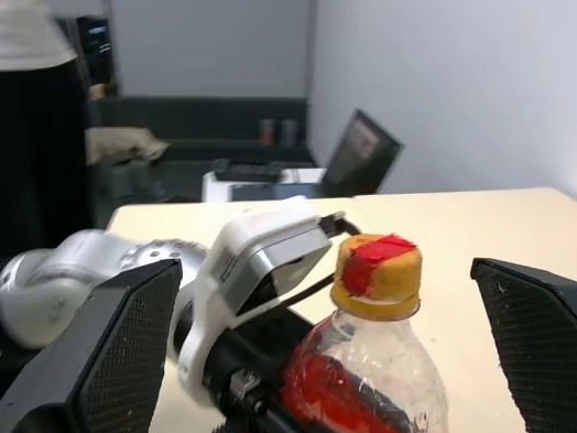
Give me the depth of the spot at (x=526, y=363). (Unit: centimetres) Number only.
8.2
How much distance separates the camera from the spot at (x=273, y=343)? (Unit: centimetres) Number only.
19.7
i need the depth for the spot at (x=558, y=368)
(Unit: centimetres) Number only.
7.3
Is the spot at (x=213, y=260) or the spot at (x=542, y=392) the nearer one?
spot at (x=542, y=392)
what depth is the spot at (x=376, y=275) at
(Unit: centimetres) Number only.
13.6
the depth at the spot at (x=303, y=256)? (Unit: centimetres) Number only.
17.4
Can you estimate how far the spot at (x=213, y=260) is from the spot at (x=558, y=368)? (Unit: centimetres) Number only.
13.0
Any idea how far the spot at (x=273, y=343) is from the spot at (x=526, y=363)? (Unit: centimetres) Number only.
12.9
